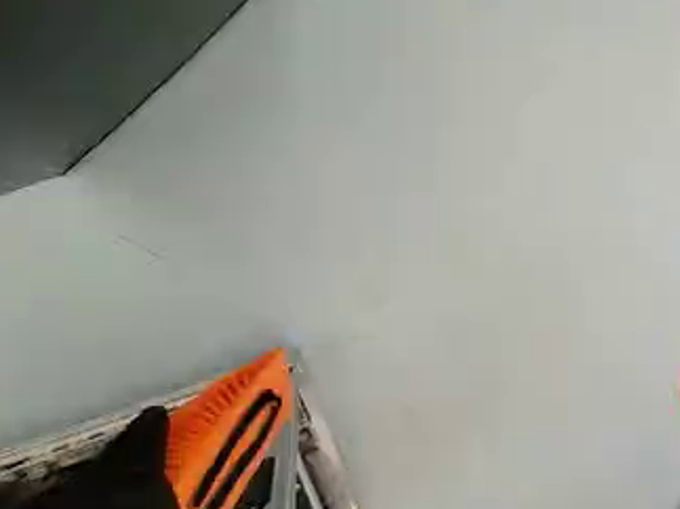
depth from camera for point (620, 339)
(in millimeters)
1000 millimeters.

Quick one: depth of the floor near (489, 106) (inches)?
33.7 inches.

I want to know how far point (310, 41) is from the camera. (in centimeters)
82.5 centimeters.

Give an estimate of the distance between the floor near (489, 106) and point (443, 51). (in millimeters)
121 millimeters.

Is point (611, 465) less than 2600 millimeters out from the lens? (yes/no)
Yes.

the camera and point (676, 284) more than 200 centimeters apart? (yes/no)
No.

